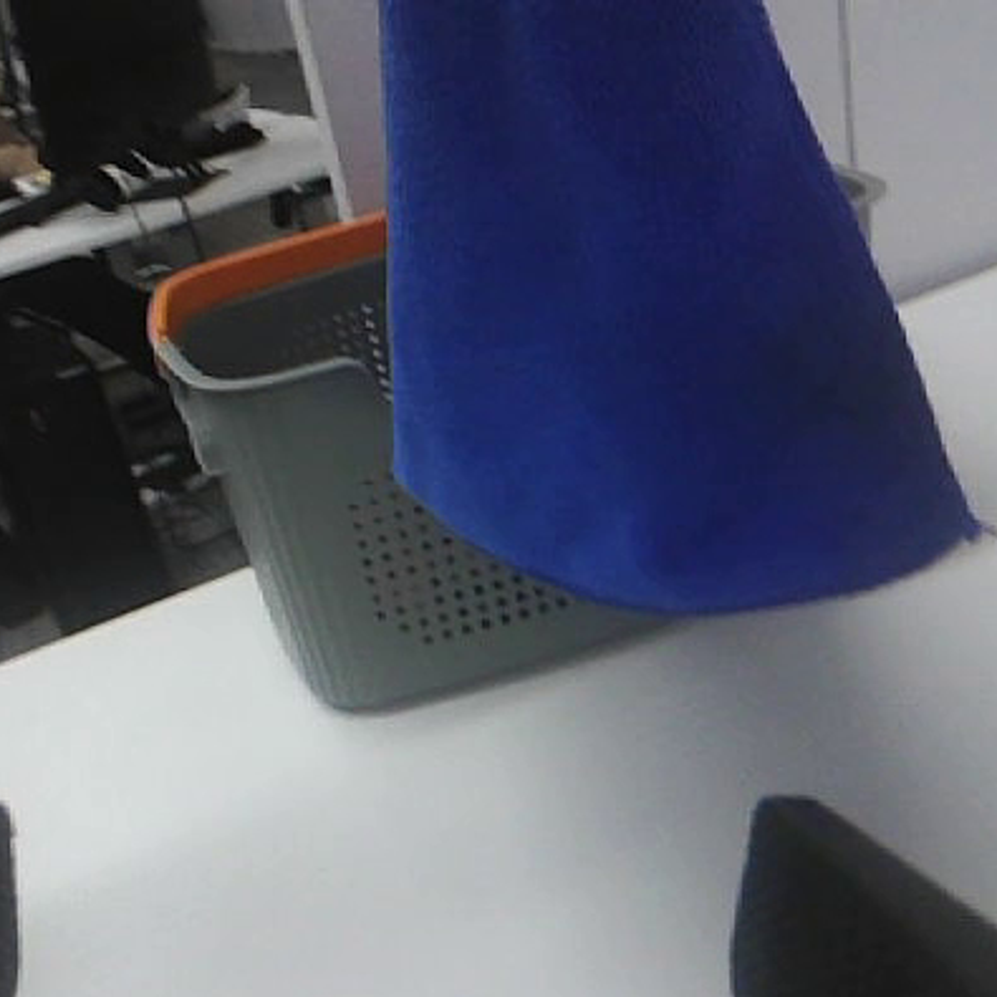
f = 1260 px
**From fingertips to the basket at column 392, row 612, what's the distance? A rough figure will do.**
16 in

